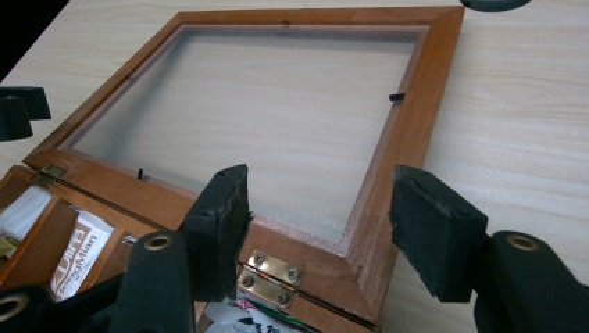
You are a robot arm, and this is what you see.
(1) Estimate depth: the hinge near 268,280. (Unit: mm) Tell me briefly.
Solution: From the viewpoint of this photo, the hinge near 268,280 is 117 mm away.
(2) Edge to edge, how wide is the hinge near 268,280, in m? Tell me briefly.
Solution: Side to side, the width of the hinge near 268,280 is about 0.015 m.
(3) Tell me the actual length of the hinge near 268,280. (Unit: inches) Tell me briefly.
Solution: The longest visible dimension of the hinge near 268,280 is 0.9 in.
